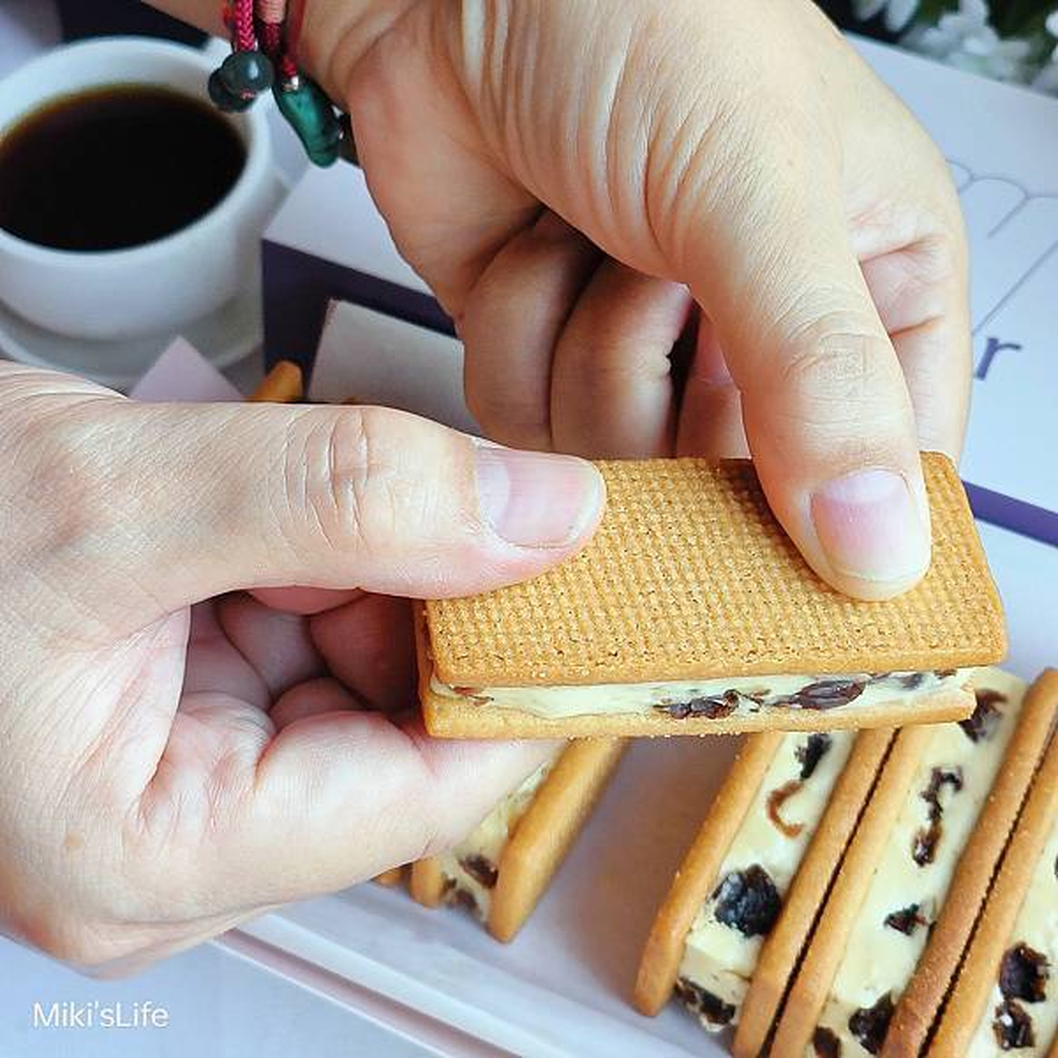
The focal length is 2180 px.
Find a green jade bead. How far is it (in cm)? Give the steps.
Position in the image: (311, 120)
Opposite edges: (281, 85), (335, 161)
Apparent span = sqrt((335 - 281)^2 + (161 - 85)^2) = 93 px
Actual span: about 1.5 cm
Distance from the camera = focal length * actual span / apparent span = 2180 * 1.5 / 93 = 35.2 cm
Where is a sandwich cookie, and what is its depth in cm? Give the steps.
Position in the image: (709, 623)
Opposite edges: (424, 644), (1000, 607)
Apparent span = sqrt((1000 - 424)^2 + (644 - 607)^2) = 577 px
Actual span: about 7.0 cm
Distance from the camera = focal length * actual span / apparent span = 2180 * 7.0 / 577 = 26.4 cm
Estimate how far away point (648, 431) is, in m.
0.333
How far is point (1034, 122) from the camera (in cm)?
40.2
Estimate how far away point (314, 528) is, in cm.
25.0
